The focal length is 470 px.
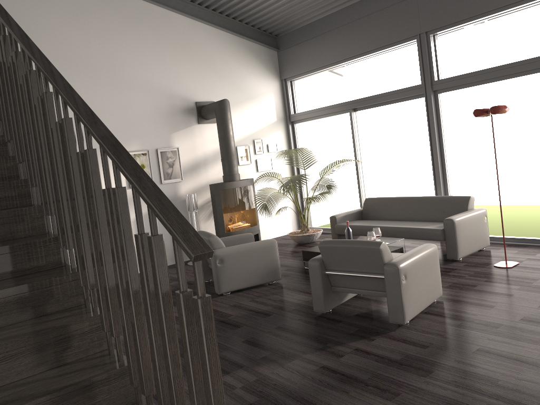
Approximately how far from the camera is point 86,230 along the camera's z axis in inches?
89.2

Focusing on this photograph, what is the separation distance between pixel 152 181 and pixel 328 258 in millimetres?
2918

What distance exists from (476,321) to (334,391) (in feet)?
5.04

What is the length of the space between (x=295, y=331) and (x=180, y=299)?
2.79 meters

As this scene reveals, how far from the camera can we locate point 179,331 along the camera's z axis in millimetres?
4447

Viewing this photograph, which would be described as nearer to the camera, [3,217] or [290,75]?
[3,217]

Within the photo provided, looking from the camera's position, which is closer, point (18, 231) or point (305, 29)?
point (18, 231)

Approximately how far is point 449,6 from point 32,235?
599 cm

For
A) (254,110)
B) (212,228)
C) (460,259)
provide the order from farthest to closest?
(254,110) → (212,228) → (460,259)

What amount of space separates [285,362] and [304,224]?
15.4 ft

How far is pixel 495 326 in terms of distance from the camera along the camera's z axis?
367 cm

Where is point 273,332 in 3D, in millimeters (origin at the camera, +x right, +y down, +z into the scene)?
(30, 1309, 4130)

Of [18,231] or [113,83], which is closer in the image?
[18,231]

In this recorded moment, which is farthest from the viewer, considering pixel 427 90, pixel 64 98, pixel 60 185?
pixel 427 90

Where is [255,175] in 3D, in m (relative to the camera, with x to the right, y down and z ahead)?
(-0.28, -0.17, 8.87)

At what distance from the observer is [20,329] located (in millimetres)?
2141

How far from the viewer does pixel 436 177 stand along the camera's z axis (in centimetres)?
695

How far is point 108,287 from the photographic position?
6.72 ft

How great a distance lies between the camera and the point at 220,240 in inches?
221

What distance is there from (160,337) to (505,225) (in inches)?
282

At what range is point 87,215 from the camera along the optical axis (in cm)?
212

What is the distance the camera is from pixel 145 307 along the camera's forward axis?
5.67ft

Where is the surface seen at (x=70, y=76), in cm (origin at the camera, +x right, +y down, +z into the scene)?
(-292, -159, 685)
